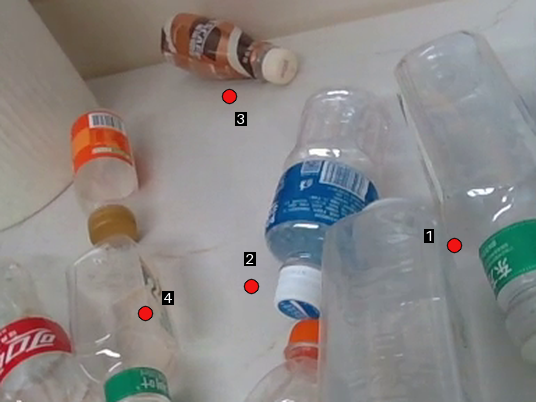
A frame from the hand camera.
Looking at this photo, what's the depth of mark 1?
33.0 centimeters
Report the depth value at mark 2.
37.9 centimeters
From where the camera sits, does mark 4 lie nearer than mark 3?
Yes
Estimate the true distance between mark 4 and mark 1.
19.7 centimeters
